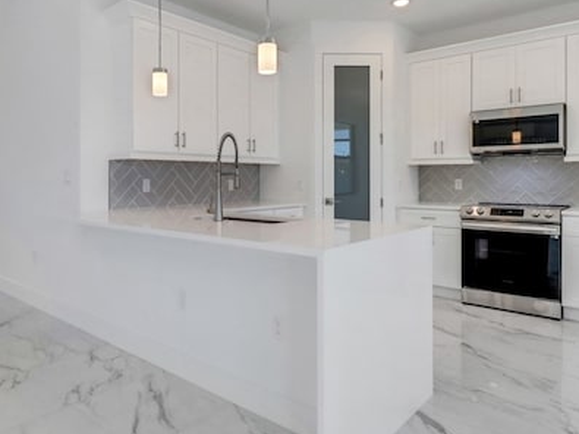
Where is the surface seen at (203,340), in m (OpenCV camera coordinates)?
(-0.48, 0.67, 2.54)

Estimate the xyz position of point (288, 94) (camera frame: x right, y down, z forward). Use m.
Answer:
(-0.03, -1.25, 4.76)

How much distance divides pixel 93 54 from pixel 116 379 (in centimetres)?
219

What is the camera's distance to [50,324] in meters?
3.36

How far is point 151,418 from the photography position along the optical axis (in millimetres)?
2149

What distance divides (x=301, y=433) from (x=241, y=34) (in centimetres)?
387

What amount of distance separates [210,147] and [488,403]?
2.59 metres

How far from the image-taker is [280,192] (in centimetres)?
493

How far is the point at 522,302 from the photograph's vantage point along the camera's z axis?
4.13m

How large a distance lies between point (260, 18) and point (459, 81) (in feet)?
6.56

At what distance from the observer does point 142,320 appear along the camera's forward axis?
2875 millimetres

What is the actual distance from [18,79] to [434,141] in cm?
394

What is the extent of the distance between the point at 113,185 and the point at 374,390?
2374mm

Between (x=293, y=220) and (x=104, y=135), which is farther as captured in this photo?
(x=104, y=135)

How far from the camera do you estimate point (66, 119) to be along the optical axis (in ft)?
10.7

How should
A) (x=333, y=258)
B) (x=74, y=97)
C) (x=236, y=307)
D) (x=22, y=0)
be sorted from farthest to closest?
1. (x=22, y=0)
2. (x=74, y=97)
3. (x=236, y=307)
4. (x=333, y=258)

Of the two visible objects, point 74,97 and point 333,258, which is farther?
point 74,97

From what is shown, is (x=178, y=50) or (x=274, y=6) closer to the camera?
(x=178, y=50)

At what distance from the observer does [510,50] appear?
4347 mm

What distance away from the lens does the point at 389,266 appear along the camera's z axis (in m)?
2.08

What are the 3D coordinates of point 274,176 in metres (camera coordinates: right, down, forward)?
(-0.17, -0.43, 4.96)

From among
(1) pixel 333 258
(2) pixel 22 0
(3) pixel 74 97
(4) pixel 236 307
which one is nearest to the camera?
(1) pixel 333 258

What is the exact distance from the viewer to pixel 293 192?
4825 mm
